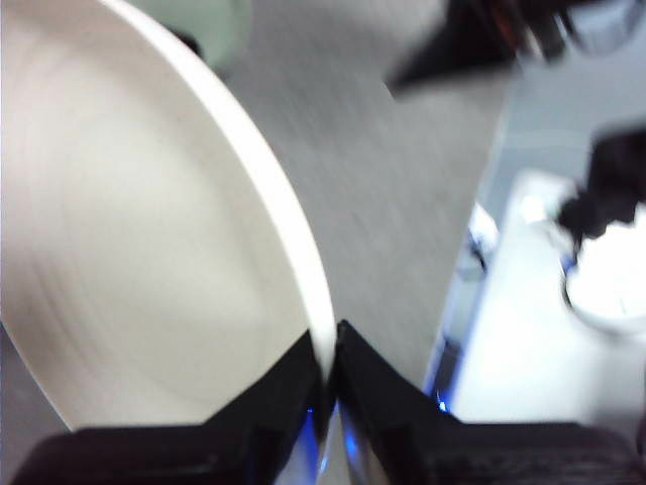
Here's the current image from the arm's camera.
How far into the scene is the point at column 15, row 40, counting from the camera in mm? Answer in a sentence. The distance from the camera to the point at column 15, row 40 is 145 mm.
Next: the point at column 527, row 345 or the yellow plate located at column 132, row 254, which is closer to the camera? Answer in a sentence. Between the point at column 527, row 345 and the yellow plate located at column 132, row 254, the one more in the foreground is the yellow plate located at column 132, row 254.
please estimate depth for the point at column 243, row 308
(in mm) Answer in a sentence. Relative to the camera, the point at column 243, row 308 sits at a depth of 148 mm.
